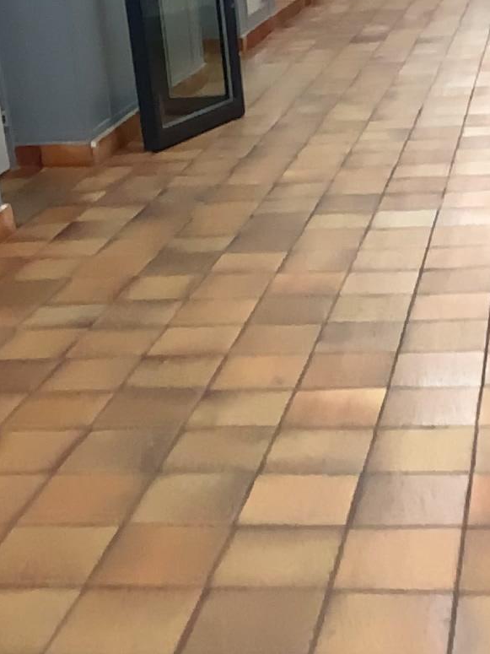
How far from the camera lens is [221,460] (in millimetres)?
3160

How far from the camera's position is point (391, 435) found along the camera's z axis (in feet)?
10.5

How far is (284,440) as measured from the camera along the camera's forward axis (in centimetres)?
322

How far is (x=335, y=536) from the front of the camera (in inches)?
109

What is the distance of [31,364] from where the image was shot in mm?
3875

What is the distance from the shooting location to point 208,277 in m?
4.47

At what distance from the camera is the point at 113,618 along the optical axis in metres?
2.57

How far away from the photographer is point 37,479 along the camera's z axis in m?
3.17
